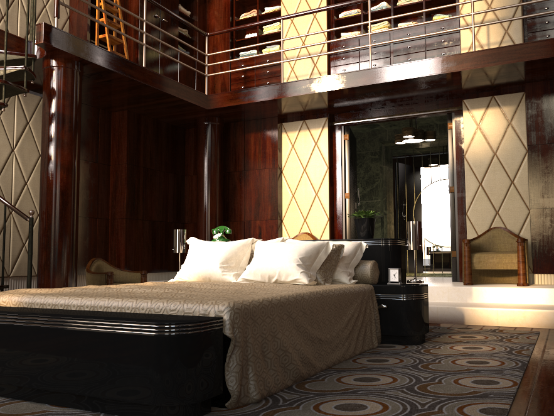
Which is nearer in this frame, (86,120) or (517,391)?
(517,391)

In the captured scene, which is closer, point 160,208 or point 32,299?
point 32,299

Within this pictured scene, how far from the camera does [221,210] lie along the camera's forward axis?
662 cm

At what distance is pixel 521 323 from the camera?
13.7 ft

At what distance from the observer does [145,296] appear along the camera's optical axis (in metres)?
2.32

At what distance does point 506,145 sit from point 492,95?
0.54m

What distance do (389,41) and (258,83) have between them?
6.72 ft

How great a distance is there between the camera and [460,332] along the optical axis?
12.7 ft

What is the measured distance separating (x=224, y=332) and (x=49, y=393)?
2.29ft

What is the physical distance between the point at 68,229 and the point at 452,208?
148 inches

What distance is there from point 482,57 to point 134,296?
392 cm

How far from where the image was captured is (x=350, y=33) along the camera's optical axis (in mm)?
6525

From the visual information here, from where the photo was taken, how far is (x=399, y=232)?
7835 millimetres

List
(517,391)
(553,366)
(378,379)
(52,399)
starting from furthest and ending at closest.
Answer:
(553,366)
(378,379)
(517,391)
(52,399)

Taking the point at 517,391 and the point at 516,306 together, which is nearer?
the point at 517,391

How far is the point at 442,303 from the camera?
4767 mm

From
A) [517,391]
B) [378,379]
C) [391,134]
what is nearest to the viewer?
[517,391]

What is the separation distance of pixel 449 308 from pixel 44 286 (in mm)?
3258

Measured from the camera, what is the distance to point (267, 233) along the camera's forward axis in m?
6.54

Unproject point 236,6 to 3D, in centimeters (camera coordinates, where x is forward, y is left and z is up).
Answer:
(730, 52, 263)

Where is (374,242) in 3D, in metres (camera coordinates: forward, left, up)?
(3.70, -0.65, -0.23)

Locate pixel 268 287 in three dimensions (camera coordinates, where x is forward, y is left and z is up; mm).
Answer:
(2878, 42, -411)

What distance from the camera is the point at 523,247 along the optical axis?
4.85 metres
